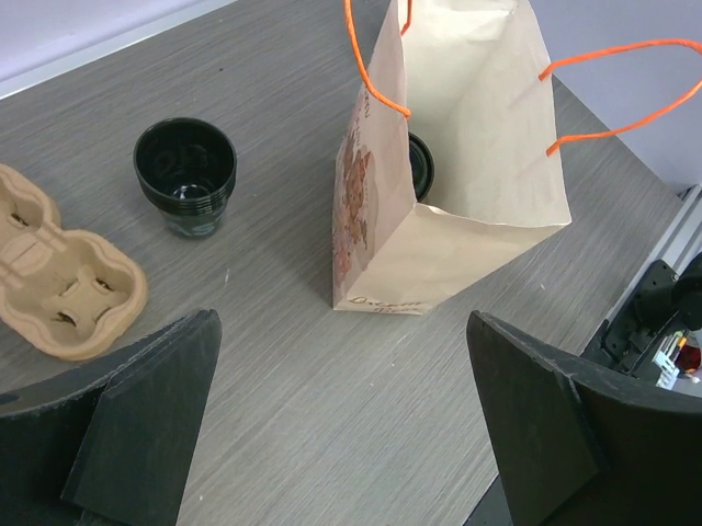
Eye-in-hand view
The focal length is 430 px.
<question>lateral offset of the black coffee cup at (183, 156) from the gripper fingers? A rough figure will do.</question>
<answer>Best guess: 7 inches left.</answer>
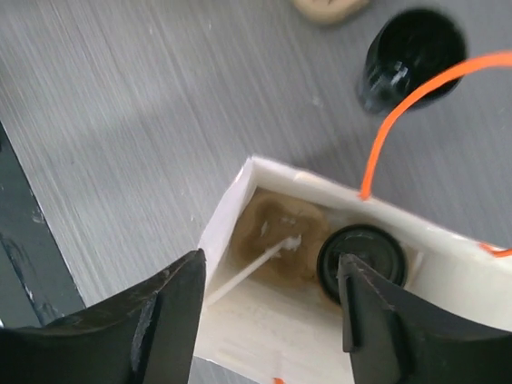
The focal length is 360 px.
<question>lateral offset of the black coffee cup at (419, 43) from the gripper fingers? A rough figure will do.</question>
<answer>Best guess: 6 inches right.</answer>
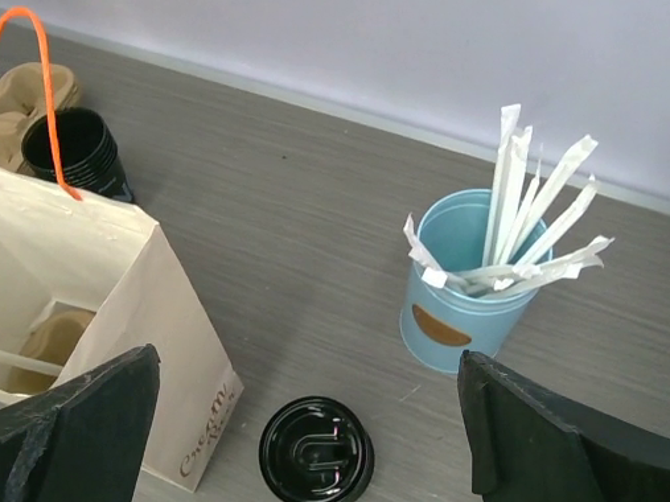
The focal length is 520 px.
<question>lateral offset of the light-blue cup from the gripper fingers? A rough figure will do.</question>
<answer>Best guess: 4 inches right.</answer>
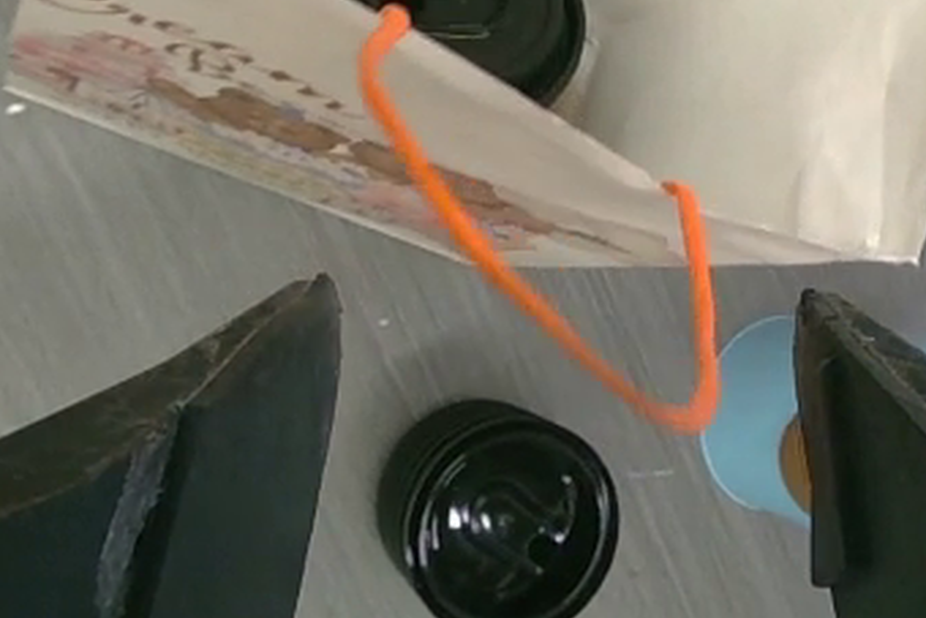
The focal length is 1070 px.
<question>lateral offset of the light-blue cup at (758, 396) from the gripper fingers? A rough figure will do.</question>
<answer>Best guess: 3 inches right.</answer>
